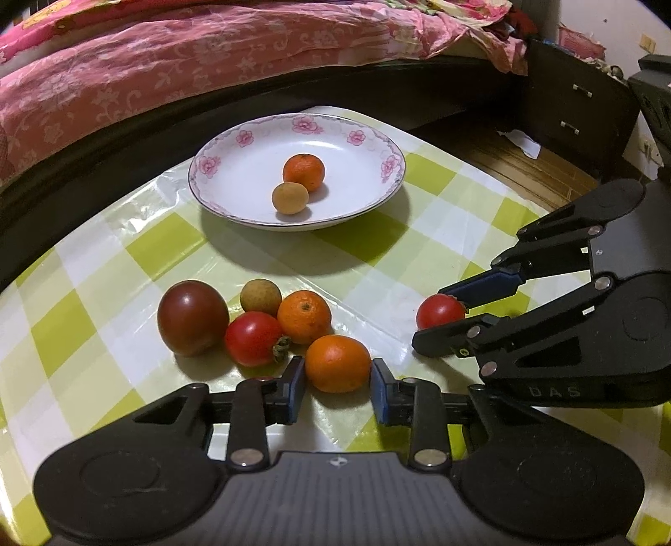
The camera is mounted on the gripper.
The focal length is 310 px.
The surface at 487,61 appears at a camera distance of 67.4 cm.
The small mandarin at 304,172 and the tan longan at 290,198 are 3.0 cm apart.
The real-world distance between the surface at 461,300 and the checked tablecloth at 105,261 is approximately 26.6 cm.
